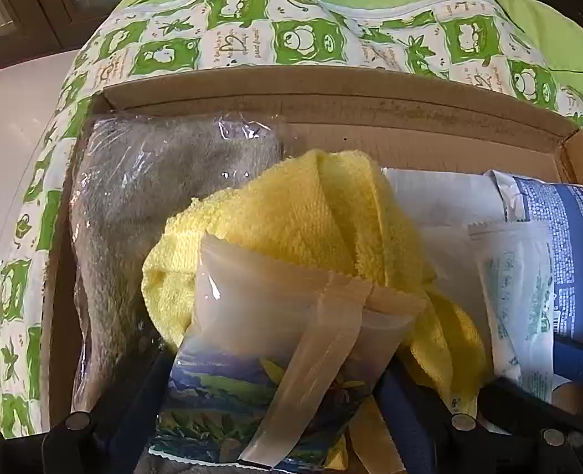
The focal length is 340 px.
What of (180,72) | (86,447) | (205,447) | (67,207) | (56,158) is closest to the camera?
(86,447)

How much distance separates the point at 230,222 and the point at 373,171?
45mm

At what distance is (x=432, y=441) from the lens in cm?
6.6

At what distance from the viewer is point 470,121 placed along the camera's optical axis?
174 mm

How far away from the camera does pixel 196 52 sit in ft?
0.645

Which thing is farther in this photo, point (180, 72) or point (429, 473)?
point (180, 72)

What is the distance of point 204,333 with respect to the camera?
3.58 inches

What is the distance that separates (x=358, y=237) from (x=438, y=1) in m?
0.245

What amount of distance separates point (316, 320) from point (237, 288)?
23 mm

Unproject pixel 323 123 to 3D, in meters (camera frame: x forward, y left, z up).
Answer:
(0.178, -0.018, 0.062)

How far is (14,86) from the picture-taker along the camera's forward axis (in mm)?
825

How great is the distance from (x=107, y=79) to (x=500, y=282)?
10.23 inches

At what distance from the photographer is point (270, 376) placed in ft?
0.305

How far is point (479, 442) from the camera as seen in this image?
62 mm

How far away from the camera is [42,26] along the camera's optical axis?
2.486ft

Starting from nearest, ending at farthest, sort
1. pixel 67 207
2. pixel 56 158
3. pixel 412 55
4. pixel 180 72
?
pixel 67 207, pixel 180 72, pixel 56 158, pixel 412 55

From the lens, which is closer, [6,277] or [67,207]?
[67,207]

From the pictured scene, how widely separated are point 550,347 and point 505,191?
8.2 cm

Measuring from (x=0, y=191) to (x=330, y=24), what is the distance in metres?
0.944

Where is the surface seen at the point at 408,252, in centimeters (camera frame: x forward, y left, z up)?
(9.9, -3.6, -0.4)

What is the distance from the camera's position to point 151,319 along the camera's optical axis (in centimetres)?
10.3

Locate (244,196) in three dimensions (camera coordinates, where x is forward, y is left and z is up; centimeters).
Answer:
(9.8, 1.3, 1.2)
